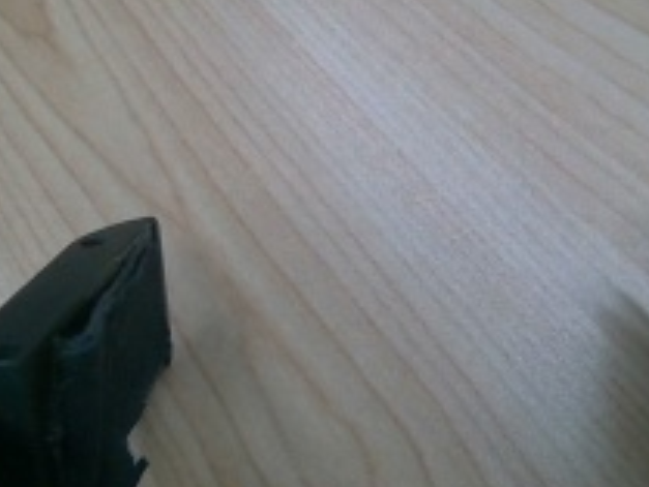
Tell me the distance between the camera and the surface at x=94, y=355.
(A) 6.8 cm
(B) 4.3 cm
(A)
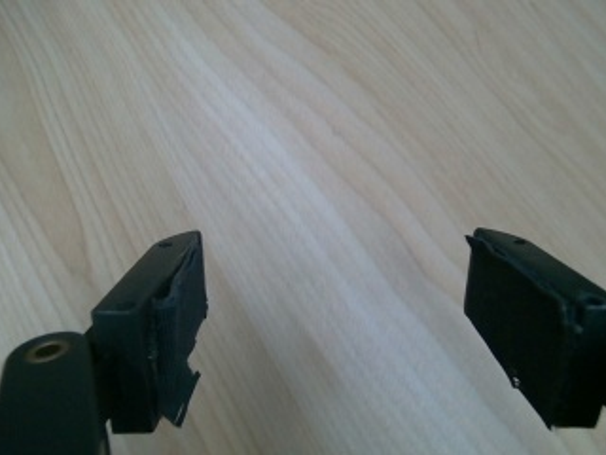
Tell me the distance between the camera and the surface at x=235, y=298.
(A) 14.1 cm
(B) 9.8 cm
(A)
